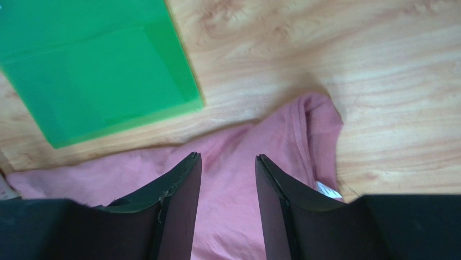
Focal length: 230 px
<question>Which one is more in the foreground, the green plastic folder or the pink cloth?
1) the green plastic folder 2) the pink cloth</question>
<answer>2) the pink cloth</answer>
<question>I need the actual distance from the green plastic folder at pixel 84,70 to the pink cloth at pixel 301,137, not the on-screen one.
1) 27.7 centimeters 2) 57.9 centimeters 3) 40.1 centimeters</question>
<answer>1) 27.7 centimeters</answer>
